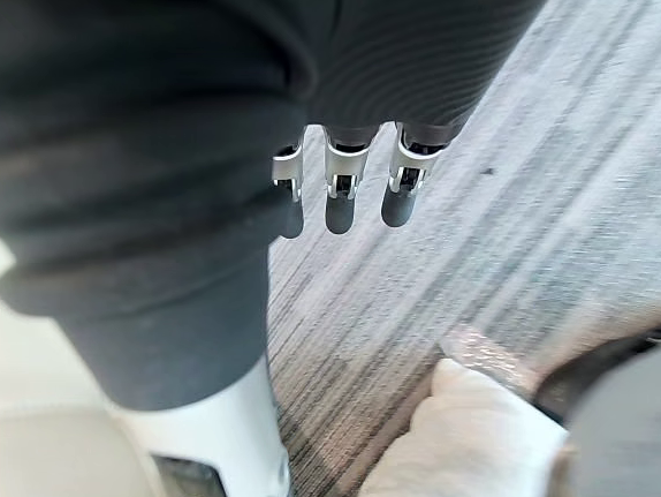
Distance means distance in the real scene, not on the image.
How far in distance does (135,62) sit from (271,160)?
27 mm

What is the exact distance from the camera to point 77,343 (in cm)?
6.3

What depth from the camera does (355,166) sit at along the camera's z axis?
0.154m

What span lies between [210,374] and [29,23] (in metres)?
0.064

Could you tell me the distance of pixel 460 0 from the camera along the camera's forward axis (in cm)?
5.8

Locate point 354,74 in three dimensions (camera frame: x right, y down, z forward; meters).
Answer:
(0.005, -0.035, 0.071)

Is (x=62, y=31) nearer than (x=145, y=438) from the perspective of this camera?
Yes

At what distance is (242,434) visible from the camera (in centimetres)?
9.2

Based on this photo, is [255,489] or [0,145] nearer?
[0,145]

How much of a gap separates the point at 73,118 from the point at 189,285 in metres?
0.030

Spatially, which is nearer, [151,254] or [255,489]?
[151,254]

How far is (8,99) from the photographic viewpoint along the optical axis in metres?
0.041

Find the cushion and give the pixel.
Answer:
(462, 451)

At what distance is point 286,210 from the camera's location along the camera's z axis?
7.3cm

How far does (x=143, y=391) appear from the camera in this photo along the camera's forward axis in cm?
6.9

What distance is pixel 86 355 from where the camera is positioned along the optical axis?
0.065 m

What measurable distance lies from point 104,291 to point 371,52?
0.063 meters

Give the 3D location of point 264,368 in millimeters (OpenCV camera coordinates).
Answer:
(-17, 31, 87)
